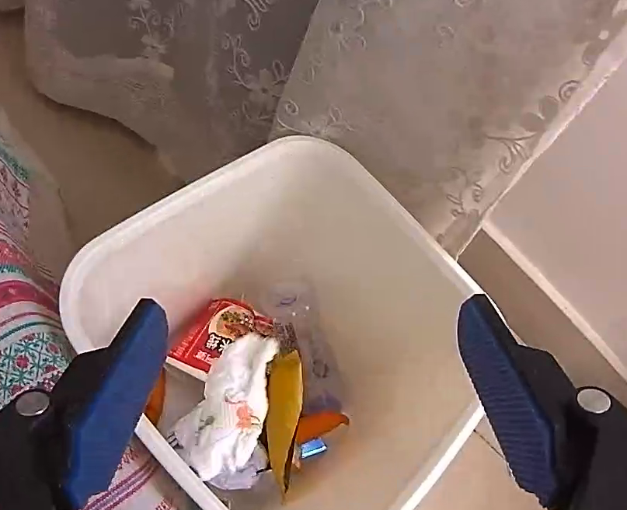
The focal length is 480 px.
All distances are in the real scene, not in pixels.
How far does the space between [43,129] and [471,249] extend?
1.932 ft

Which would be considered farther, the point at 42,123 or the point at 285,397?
the point at 42,123

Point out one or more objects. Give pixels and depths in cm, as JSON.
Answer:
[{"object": "crumpled white tissue wad", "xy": [230, 401], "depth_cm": 29.1}, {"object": "red snack wrapper", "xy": [214, 331], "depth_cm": 44.4}, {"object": "white square trash bin", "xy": [245, 191], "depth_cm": 31.8}]

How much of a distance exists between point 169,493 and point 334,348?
264 millimetres

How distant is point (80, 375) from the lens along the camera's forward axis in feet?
0.274

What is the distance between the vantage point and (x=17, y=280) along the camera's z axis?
228 mm

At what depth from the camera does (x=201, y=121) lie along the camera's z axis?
0.440m

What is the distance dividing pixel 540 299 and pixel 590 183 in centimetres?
18.5

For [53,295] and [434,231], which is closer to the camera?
[53,295]

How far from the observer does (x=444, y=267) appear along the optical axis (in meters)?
0.319

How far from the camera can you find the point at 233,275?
0.432m

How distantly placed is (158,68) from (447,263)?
0.358 meters

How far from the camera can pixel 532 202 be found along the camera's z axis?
531 mm

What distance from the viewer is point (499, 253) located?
59.3 cm

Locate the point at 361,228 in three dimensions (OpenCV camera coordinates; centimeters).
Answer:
(3.5, -1.9, 34.9)

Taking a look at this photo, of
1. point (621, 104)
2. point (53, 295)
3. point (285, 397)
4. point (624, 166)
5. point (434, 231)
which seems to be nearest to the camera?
point (53, 295)

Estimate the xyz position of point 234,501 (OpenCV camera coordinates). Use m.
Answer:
(-0.075, 0.241, 0.415)

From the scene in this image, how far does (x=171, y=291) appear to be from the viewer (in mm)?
361
